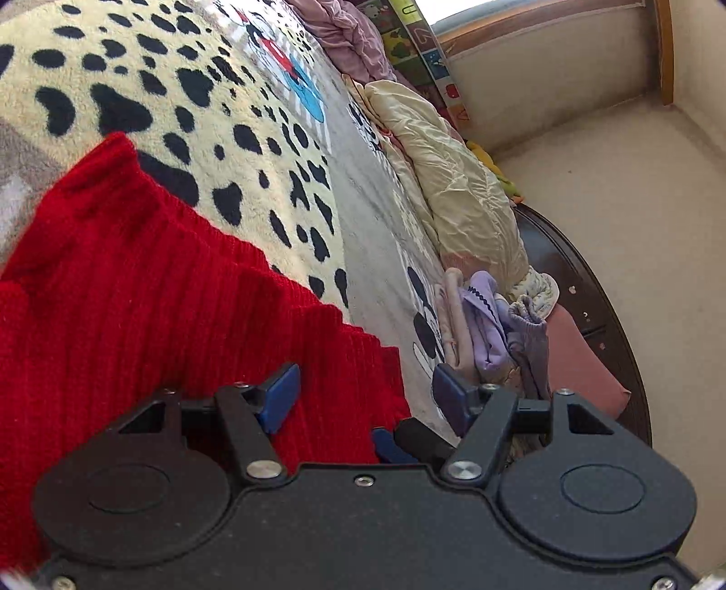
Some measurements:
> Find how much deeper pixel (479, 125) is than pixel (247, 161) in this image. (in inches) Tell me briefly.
57.1 inches more distance.
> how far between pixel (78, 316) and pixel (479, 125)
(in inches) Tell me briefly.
Looks like 78.1 inches.
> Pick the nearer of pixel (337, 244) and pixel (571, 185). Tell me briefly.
Pixel (337, 244), I think.
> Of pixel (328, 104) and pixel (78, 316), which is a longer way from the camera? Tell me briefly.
Pixel (328, 104) is deeper.
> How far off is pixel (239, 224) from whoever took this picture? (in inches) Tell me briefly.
It's roughly 6.9 inches from the lens.
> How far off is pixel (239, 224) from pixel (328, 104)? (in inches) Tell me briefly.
approx 18.5 inches
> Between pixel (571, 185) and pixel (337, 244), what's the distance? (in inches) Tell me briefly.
Roughly 68.7 inches.
